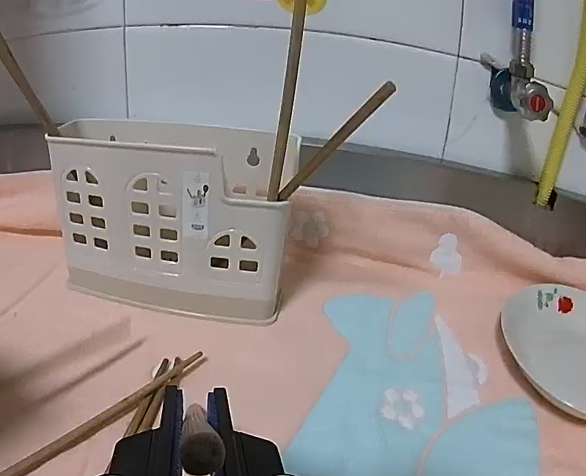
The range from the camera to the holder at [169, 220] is 0.326 meters.
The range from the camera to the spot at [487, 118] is 0.429 meters.
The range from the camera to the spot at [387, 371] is 0.338 meters.
